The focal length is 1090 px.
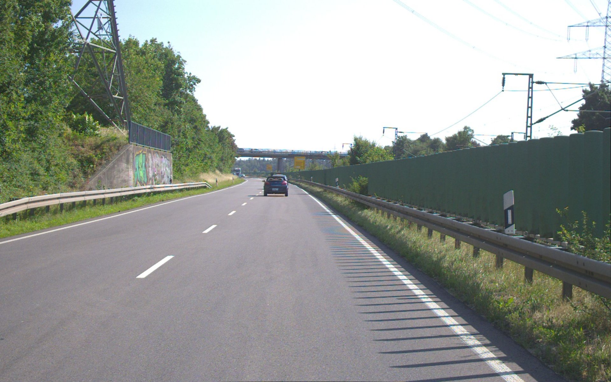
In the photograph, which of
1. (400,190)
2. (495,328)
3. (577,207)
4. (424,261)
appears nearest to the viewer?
(495,328)

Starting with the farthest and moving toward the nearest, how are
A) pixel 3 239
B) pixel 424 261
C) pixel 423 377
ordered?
1. pixel 3 239
2. pixel 424 261
3. pixel 423 377

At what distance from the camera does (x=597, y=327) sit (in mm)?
10606

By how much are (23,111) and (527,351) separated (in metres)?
33.0

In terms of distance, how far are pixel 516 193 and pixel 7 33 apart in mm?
25893

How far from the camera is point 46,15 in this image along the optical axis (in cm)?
4652

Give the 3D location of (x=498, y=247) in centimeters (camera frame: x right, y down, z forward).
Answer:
(266, 82, 1486)

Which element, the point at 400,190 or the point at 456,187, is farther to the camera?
the point at 400,190

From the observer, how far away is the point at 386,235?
27009 millimetres

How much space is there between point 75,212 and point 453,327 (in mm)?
24932

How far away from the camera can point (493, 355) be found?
9423 mm

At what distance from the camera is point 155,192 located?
5290cm

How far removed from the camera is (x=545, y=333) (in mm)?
10481

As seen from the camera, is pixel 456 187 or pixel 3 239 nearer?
pixel 456 187

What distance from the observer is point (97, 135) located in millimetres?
51553

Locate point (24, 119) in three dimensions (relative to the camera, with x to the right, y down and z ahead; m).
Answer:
(-10.47, -2.52, 40.86)

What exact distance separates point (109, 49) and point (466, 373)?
62466mm

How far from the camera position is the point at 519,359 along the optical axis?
30.4 ft

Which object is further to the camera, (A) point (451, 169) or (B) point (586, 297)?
(A) point (451, 169)

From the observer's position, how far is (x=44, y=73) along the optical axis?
45.3 meters

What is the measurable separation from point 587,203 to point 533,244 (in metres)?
1.18

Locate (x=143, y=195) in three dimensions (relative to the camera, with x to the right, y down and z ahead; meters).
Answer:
(-7.40, 0.39, 50.26)

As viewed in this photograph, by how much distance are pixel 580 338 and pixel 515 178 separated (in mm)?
5850
